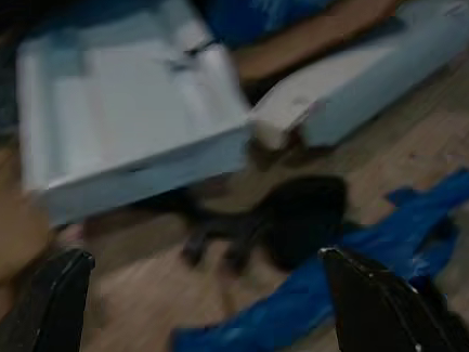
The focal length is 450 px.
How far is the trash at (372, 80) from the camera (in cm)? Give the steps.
True size ≈ 3.5 cm
Edges: (351, 46), (388, 105)
Size in pixels = √((388 − 351)² + (105 − 46)²) = 70 px
Depth = focal length × true size / size in pixels = 450 × 3.5 / 70 = 22.5 cm
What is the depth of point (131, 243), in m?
0.222
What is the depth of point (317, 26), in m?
0.236
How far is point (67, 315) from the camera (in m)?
0.088
